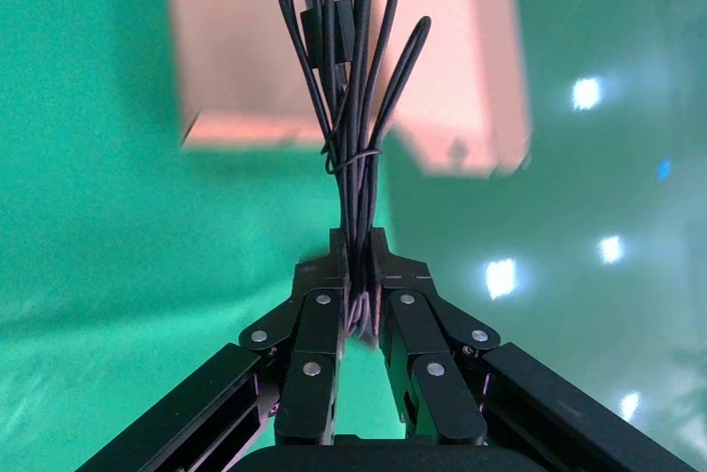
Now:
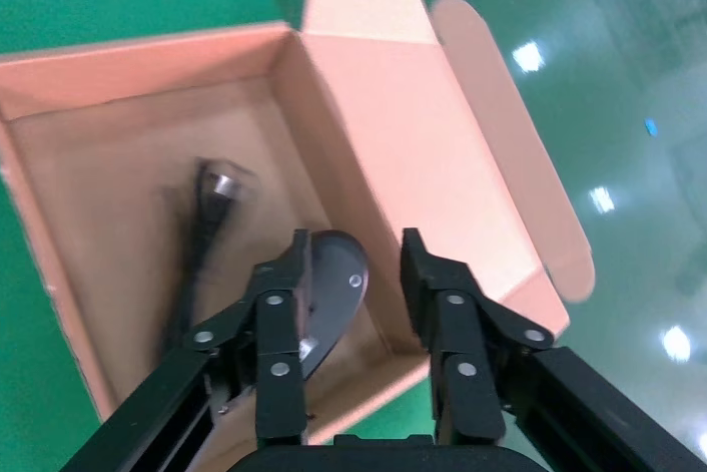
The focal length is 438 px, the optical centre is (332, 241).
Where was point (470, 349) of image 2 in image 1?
on the gripper
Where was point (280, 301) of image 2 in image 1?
on the gripper
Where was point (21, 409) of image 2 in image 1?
[127, 48]
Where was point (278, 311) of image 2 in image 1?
on the gripper
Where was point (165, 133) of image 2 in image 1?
out of view
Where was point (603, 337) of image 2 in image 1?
[530, 230]
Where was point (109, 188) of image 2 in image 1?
out of view
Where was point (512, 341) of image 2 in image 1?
on the gripper
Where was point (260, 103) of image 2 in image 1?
out of view
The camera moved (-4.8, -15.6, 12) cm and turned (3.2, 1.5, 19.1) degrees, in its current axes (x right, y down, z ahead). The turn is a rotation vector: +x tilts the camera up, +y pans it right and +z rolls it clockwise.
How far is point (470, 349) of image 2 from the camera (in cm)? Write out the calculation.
Same point in image 1: it moves with the camera, so can't triangulate
Depth by eye ≈ 9.6 cm
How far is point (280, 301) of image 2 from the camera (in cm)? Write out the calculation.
Same point in image 1: it moves with the camera, so can't triangulate
Depth by eye ≈ 11.6 cm
